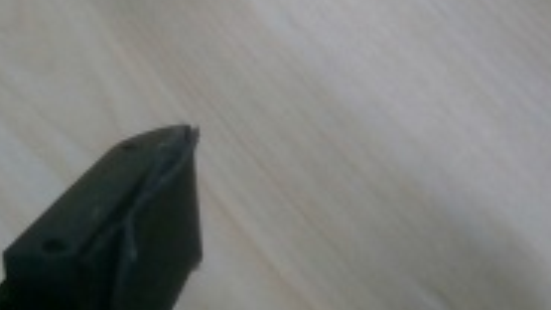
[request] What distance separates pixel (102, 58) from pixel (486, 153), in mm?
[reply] About 93 millimetres
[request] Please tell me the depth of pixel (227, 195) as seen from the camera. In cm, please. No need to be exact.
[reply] About 15 centimetres
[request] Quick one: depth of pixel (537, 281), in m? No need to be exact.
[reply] About 0.14 metres
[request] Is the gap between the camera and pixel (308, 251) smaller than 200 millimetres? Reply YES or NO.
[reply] YES
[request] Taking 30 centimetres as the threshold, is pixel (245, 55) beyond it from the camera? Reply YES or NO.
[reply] NO
